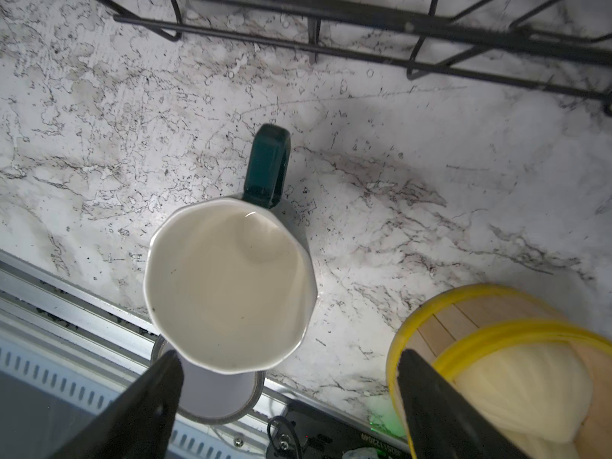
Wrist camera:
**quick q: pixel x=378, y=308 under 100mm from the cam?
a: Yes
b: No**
b: No

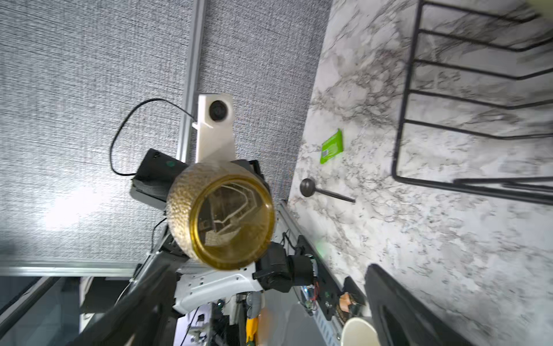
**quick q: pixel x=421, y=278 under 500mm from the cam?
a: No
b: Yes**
b: Yes

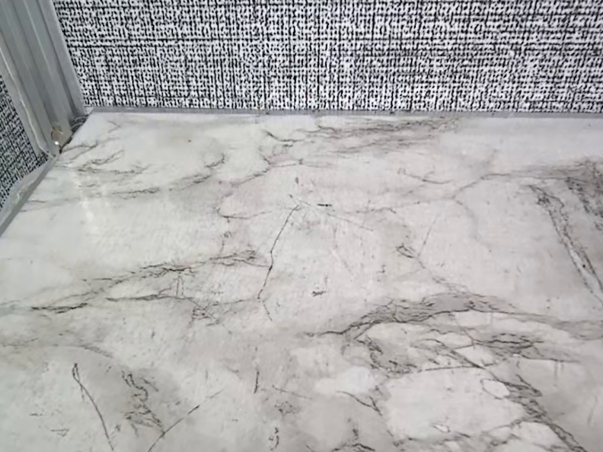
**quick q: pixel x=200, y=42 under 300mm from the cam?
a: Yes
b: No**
b: No

